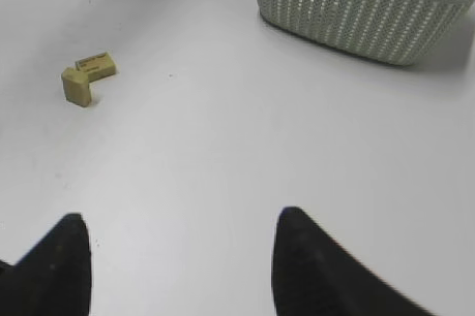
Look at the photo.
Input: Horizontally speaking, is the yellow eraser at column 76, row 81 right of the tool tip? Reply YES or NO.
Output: NO
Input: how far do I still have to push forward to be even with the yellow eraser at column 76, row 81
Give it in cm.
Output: 31.6 centimetres
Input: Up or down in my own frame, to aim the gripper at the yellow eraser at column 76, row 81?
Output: down
